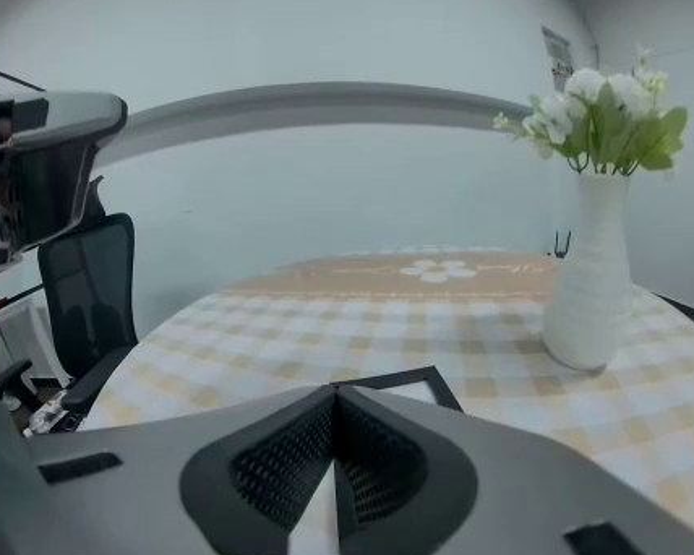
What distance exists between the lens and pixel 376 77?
994 millimetres

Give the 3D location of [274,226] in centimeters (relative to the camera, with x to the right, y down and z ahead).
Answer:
(-38.1, -27.0, 125.2)

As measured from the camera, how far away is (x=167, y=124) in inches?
38.79

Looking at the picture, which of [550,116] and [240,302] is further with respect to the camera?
[240,302]

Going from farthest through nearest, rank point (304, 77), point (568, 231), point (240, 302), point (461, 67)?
point (568, 231) > point (461, 67) > point (304, 77) > point (240, 302)

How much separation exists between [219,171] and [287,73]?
0.581 m

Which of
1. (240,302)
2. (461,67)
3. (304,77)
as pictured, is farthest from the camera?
(461,67)

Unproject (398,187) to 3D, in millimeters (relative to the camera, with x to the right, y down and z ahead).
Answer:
(291, -512, 1333)

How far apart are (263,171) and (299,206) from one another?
26.3 centimetres

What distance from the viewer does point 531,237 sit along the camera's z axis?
1639mm

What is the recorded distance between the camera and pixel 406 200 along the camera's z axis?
53.68 inches

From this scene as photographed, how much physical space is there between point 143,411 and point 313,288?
425 millimetres

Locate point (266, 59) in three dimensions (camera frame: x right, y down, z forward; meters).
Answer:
(-0.363, -0.992, 0.865)

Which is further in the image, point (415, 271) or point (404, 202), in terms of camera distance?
point (404, 202)

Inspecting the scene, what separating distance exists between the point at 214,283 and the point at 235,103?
0.958 m

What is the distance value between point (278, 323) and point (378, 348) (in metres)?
0.201

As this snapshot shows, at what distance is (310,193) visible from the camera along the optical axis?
1248 mm

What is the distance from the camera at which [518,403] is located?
202 millimetres

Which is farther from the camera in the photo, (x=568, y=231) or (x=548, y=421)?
(x=568, y=231)

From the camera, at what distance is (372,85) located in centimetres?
103.2

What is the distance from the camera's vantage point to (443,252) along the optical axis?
30.03 inches

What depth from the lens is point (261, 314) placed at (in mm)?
484

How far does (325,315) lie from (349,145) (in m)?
1.097
